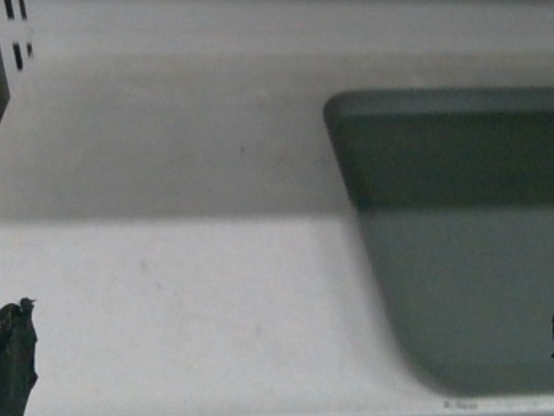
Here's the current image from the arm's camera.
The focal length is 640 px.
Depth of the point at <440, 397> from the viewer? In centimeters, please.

around 30.5 centimeters

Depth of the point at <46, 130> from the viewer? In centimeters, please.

around 44.5 centimeters

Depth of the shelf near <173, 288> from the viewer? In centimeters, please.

around 34.4 centimeters

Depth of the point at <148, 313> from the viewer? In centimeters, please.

around 33.0 centimeters

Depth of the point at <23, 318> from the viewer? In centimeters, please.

around 9.4 centimeters

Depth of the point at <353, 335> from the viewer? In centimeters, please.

around 32.9 centimeters

